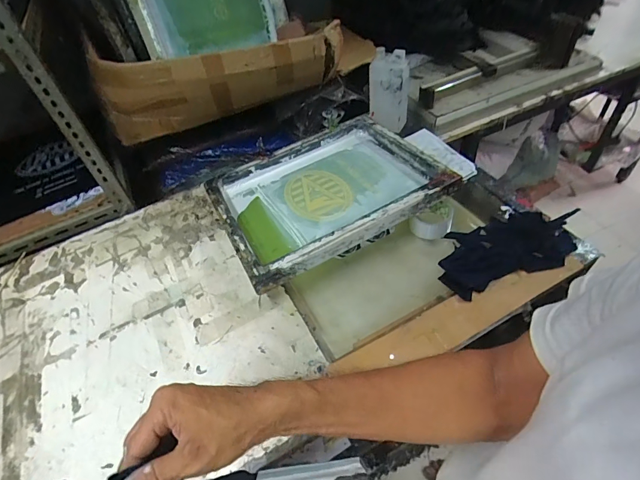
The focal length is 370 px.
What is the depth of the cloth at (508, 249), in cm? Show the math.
Edges: (438, 279), (573, 236)
Actual size ≈ 29.0 cm
Apparent size = √((573 − 438)² + (279 − 236)²) = 142 px
Distance from the camera = focal length × actual size / apparent size = 370 × 29.0 / 142 = 75.6 cm
